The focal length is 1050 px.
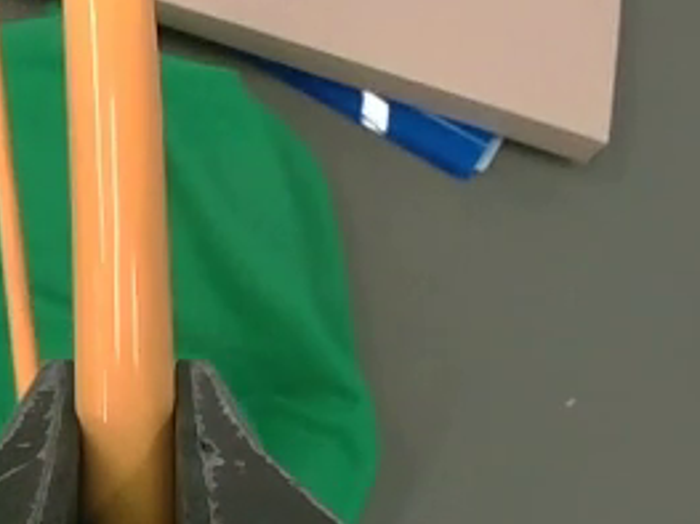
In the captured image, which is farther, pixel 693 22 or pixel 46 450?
pixel 693 22

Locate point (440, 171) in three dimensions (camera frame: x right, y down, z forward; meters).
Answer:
(0.039, -0.040, 0.478)

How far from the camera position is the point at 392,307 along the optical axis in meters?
0.443

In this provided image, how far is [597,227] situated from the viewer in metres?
0.484

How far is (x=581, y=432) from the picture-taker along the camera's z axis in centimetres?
43.8

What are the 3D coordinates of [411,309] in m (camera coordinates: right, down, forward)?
(0.024, 0.020, 0.444)

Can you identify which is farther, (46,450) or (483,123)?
(483,123)

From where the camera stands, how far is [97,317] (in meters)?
0.114

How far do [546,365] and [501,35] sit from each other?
0.482ft

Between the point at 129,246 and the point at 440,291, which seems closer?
the point at 129,246

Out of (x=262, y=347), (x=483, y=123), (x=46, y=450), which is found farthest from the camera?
(x=483, y=123)

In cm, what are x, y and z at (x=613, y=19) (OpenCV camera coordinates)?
(11.8, -11.1, 50.1)

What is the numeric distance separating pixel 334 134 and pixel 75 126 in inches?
14.12

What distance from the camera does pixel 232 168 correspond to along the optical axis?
38.7cm

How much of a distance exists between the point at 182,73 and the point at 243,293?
8.7cm

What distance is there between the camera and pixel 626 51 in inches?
21.02

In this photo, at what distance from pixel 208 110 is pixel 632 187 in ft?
0.689

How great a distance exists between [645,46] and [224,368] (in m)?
0.287

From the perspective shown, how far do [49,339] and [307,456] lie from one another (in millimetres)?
102

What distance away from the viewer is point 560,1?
500mm

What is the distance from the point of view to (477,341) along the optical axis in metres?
0.445

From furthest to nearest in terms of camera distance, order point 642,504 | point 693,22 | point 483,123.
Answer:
point 693,22, point 483,123, point 642,504

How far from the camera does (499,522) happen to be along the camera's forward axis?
0.413m
